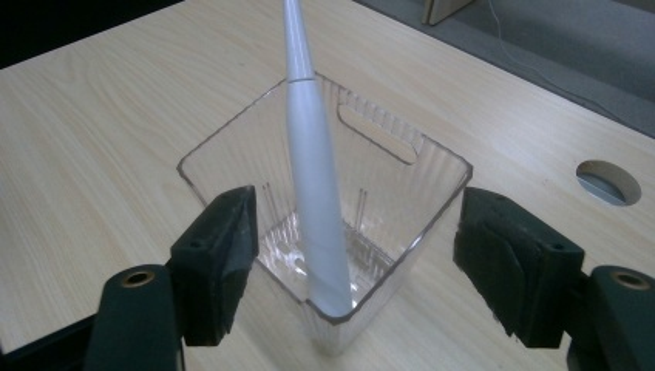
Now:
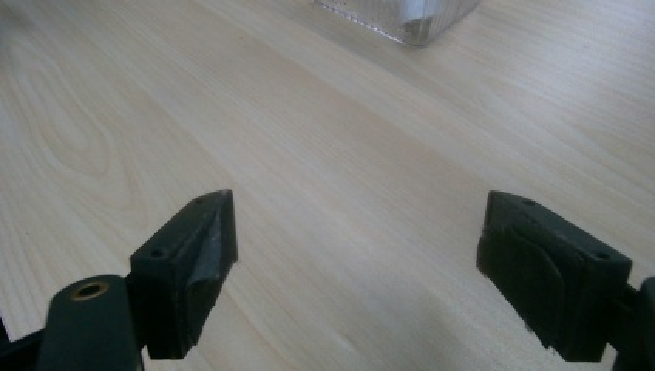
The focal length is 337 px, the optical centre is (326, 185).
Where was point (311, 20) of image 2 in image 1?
hidden
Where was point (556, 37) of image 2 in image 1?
[473, 345]
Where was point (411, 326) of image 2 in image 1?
out of view
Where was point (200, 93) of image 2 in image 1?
out of view
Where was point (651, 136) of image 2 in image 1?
out of view
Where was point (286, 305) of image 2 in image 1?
out of view
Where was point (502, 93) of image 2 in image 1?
out of view
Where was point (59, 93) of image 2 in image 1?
out of view
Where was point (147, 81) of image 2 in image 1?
out of view
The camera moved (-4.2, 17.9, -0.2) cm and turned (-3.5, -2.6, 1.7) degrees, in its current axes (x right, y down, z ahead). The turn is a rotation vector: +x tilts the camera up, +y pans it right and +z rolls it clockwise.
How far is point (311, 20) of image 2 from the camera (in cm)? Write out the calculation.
In image 1: hidden, so can't triangulate
Estimated depth ≈ 23.9 cm
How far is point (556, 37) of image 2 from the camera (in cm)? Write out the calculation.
In image 1: (473, 345)
Lens distortion: small
Without the rotation = (473, 345) rotated by (3.5, 2.6, -1.7) degrees = (492, 319)
Parallax in y = 319 - 37 = 282 px
Pixels from centre = 319 - 185 = 134 px
Depth = (focal length · move down - pixels from centre · move ahead) / parallax = (337 · 17.9 - 134 · (-0.2)) / 282 = (6032.3 - (-26.8)) / 282 = 6059.1 / 282 = 21.5 cm
